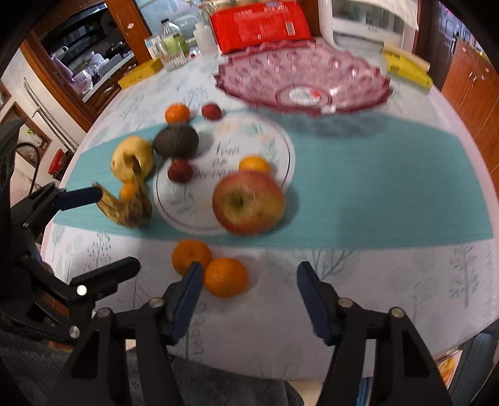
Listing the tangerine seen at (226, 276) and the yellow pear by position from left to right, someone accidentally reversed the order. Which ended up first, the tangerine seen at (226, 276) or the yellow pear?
the tangerine
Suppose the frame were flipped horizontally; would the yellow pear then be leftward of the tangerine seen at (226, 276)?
no
